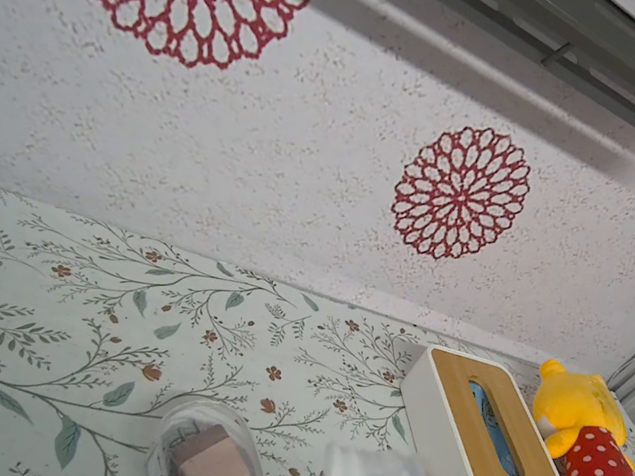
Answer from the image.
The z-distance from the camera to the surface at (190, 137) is 55 cm.
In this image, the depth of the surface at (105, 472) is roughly 35 cm.
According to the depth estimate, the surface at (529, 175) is 60 cm from the camera.
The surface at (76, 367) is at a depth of 41 cm.
